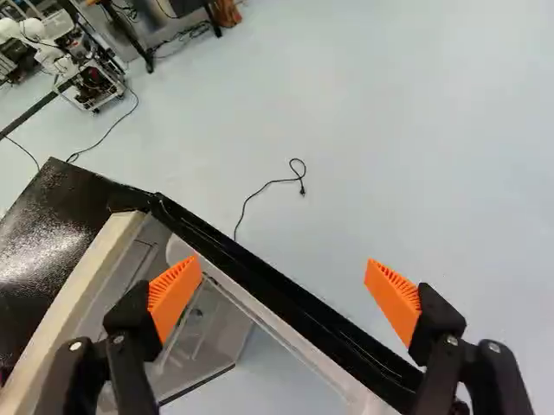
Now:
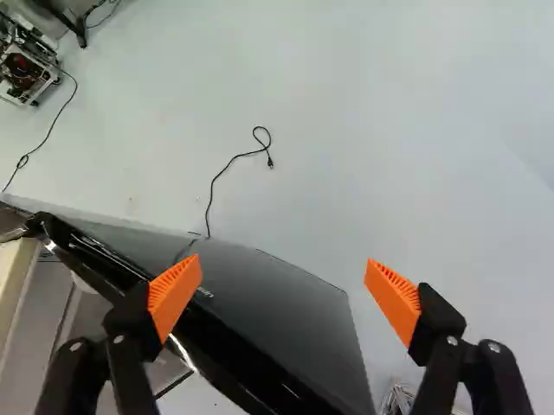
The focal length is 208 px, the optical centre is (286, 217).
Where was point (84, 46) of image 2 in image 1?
[150, 71]
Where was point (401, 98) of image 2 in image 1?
[429, 151]
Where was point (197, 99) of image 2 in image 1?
[244, 129]
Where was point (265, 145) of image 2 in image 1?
[299, 175]
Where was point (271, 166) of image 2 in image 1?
[303, 194]
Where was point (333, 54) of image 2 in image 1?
[370, 108]
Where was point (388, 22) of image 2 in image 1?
[421, 88]
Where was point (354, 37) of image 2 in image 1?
[389, 96]
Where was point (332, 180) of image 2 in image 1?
[360, 214]
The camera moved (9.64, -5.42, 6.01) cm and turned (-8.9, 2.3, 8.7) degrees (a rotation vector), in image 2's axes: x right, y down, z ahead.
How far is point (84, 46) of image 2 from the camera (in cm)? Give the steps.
Same point in image 1: (150, 71)
Lens distortion: too large to triangulate
Depth ≈ 194.3 cm
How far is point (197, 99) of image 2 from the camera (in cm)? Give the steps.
Same point in image 1: (244, 129)
Lens distortion: small
With the camera's turn undone = (244, 129) rotated by (8.9, -2.3, -8.7) degrees = (215, 96)
Parallax in x = 215 - 197 = 18 px
Pixels from centre = 215 - 286 = -71 px
Depth = (focal length * move right - pixels from centre * move ahead) / parallax = (208 * 9.64 - (-71) * 6.01) / 18 = (2005.12 - (-426.71)) / 18 = 2431.83 / 18 = 135.1 cm
